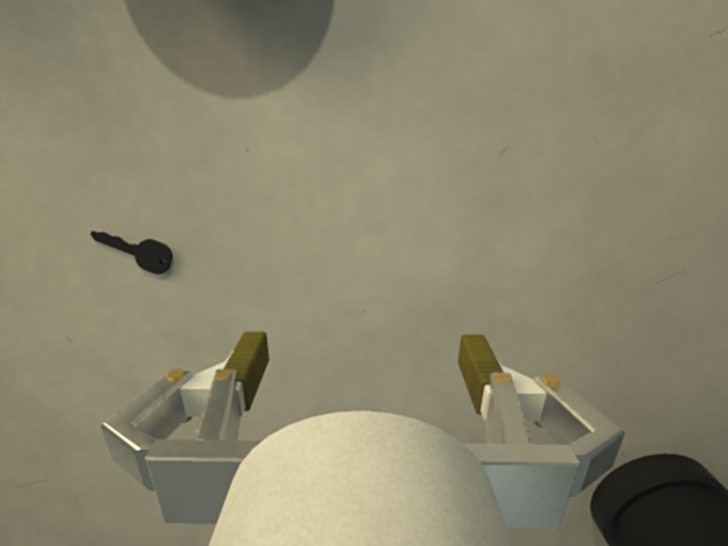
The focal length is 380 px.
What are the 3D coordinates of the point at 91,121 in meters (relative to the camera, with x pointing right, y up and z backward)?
(-0.144, 0.080, -0.200)

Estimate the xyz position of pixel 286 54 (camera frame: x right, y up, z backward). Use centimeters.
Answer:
(-3.9, 10.9, -18.8)

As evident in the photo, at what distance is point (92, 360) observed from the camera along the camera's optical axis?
25.2 centimetres

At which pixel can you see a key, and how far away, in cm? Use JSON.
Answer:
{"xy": [142, 251], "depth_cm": 22.2}

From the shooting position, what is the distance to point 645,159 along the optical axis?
204 mm

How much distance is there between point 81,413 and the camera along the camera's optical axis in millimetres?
267

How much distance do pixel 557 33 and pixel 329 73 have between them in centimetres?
11.3

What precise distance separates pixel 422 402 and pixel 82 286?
0.23 metres

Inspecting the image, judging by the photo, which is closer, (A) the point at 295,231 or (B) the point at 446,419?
(A) the point at 295,231

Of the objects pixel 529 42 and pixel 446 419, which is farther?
pixel 446 419

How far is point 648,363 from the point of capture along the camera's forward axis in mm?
248

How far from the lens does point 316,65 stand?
0.622ft

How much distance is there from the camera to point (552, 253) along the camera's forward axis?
222 mm

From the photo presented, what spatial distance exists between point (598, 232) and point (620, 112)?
0.210 ft

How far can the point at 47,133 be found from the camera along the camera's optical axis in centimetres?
20.2

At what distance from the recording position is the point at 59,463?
28.4 cm

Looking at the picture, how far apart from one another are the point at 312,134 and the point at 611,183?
0.543ft

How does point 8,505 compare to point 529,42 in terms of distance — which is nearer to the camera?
point 529,42
